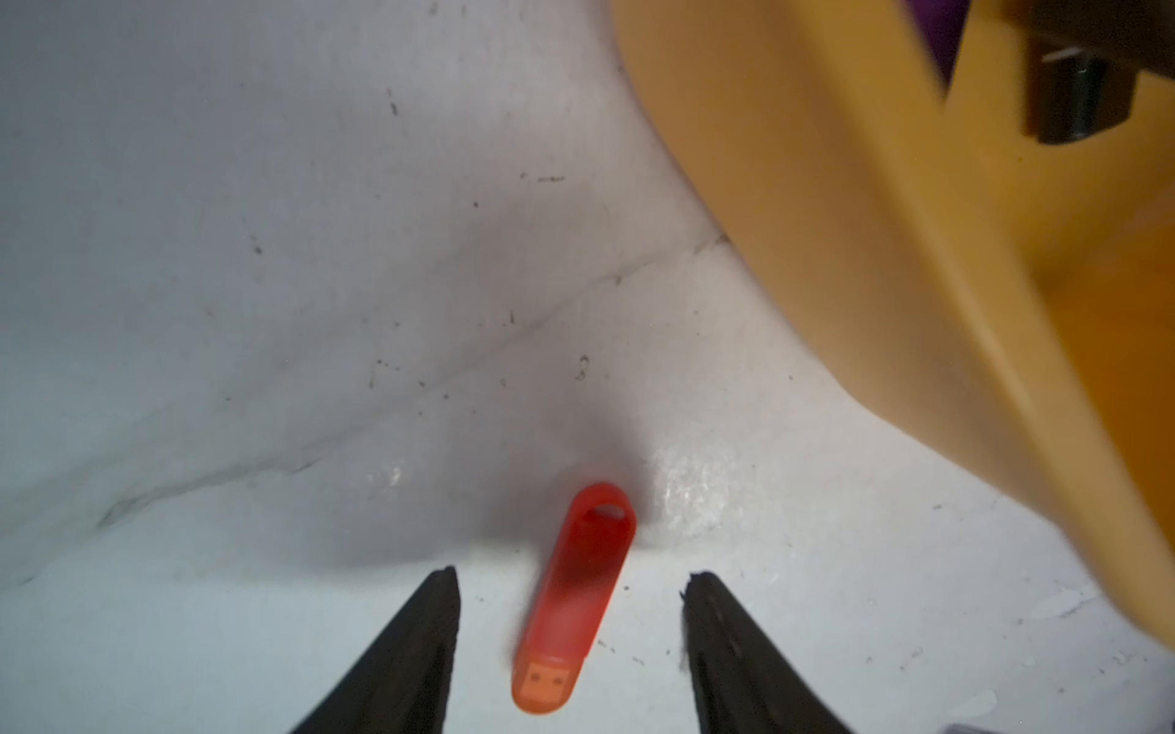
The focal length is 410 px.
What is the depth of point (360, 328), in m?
0.090
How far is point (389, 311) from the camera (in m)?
0.090
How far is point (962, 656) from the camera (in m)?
0.136
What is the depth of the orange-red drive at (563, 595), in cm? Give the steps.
True size ~ 1.7 cm
Opposite edges: (540, 587), (604, 611)
Apparent size = sqrt((604 - 540)**2 + (611 - 587)**2) = 68 px
Distance from the camera = focal length * true size / apparent size = 410 * 1.7 / 68 = 10.2 cm
